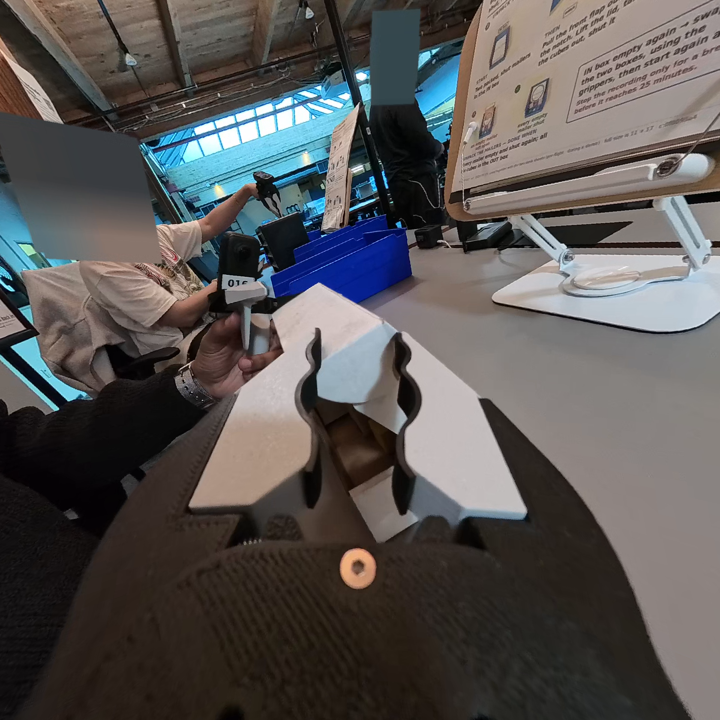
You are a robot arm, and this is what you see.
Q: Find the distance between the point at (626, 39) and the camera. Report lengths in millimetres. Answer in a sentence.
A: In this image, the depth of the point at (626, 39) is roughly 225 mm.
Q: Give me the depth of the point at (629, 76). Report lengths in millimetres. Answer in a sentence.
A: From the lens, the point at (629, 76) is about 226 mm away.
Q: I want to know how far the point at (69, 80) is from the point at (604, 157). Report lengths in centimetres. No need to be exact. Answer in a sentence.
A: The 3D distance between the point at (69, 80) and the point at (604, 157) comes to 603 cm.
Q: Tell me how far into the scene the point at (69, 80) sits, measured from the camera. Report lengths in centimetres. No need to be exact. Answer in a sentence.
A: The point at (69, 80) appears at a camera distance of 368 cm.
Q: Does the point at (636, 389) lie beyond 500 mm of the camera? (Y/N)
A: N
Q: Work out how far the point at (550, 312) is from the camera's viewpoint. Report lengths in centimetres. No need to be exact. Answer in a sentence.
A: The range from the camera to the point at (550, 312) is 36 cm.
